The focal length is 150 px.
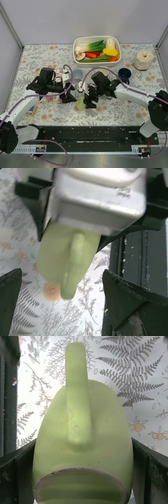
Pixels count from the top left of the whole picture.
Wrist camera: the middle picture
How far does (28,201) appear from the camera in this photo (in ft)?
0.408

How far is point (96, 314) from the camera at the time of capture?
313mm

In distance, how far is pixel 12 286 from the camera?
4.54 inches

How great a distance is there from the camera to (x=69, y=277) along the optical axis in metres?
0.168

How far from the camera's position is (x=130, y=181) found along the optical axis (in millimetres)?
65

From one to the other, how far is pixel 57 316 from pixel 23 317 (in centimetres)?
6.5

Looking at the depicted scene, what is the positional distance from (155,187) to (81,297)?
0.272 meters

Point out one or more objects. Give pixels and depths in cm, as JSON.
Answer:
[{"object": "silver housing", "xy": [99, 199], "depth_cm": 6.3}]

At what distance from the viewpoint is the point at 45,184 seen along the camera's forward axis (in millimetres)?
114

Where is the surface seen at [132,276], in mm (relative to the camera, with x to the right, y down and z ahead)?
(110, 57, 367)

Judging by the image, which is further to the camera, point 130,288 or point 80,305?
point 80,305

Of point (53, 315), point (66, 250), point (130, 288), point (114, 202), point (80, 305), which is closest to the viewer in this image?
point (114, 202)

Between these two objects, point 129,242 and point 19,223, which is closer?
point 19,223

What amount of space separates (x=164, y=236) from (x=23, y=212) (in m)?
0.366

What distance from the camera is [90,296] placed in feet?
1.047

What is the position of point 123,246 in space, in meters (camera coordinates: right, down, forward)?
(0.094, -0.012, 0.384)

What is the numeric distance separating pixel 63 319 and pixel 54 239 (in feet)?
0.601

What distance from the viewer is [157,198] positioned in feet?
0.244
